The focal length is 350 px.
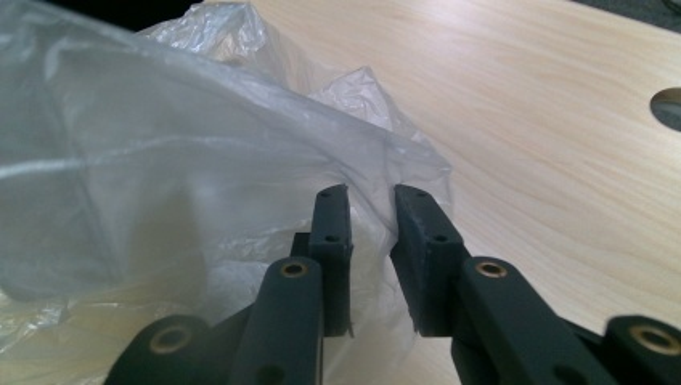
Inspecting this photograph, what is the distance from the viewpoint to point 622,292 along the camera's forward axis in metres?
0.242

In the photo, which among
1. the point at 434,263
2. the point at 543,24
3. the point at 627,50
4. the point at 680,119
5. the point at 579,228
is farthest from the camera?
the point at 543,24

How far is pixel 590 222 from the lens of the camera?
0.879 feet

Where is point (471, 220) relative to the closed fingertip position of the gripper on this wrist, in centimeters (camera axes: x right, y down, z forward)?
(9.9, 1.7, 17.3)

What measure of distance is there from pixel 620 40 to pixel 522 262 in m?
0.254

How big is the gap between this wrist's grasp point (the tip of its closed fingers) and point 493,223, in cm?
20.5

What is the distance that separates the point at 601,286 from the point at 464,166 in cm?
13.3

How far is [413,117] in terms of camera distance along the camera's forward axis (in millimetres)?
339

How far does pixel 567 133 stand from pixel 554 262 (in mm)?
121

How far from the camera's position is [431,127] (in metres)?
0.332

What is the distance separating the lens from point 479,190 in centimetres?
29.6

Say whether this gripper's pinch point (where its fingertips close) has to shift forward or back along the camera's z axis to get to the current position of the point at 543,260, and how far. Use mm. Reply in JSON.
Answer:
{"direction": "forward", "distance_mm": 149}

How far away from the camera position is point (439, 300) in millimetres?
76

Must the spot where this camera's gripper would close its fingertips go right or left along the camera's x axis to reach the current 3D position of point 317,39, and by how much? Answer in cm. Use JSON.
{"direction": "left", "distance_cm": 3.6}

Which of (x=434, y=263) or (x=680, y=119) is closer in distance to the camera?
(x=434, y=263)

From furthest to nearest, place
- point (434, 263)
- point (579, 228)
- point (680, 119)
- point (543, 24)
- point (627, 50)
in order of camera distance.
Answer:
point (543, 24) → point (627, 50) → point (680, 119) → point (579, 228) → point (434, 263)

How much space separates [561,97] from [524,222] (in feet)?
0.445

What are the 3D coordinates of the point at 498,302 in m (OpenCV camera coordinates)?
(0.027, 0.019, 0.060)

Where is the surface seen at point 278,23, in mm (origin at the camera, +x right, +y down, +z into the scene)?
(-77, -212, 437)

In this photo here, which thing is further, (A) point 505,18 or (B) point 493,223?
(A) point 505,18

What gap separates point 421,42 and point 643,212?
257 millimetres

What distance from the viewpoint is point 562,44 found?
350 millimetres

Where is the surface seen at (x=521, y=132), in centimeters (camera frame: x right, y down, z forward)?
(16.4, -5.4, 31.5)

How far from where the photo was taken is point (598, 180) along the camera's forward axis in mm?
281

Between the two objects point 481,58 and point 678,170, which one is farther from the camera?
point 481,58

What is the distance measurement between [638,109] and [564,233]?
0.463 feet

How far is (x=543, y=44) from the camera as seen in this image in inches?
13.96
